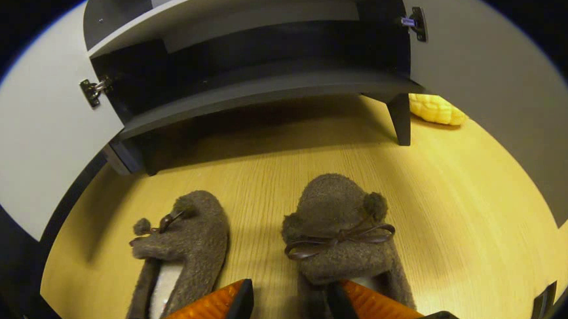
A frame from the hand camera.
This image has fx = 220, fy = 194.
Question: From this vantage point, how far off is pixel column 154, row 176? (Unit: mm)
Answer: Around 364 mm.

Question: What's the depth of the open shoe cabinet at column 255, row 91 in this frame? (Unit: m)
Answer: Around 0.272 m.

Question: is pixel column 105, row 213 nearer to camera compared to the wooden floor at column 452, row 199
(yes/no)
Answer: No.

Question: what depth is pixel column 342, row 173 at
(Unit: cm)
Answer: Around 27.9 cm.

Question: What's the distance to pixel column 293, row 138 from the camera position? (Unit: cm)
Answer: Around 37.2 cm.

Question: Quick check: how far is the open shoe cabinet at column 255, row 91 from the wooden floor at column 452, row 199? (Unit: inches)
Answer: Around 12.1 in.

